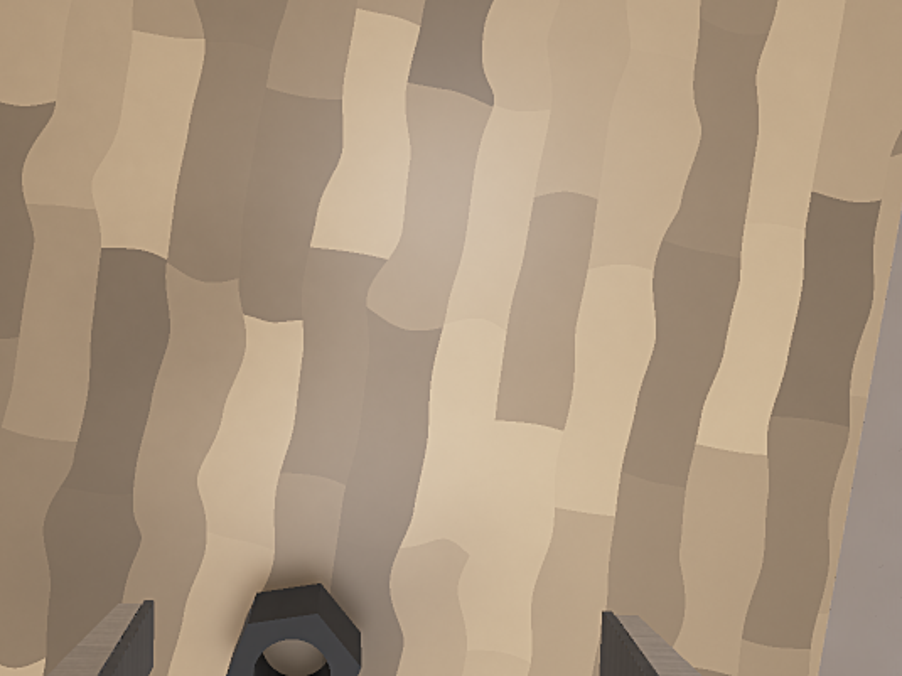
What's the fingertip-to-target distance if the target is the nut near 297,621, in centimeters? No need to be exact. 10
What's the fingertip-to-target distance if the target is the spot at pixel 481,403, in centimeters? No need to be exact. 11
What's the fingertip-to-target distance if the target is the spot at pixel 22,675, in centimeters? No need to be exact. 17
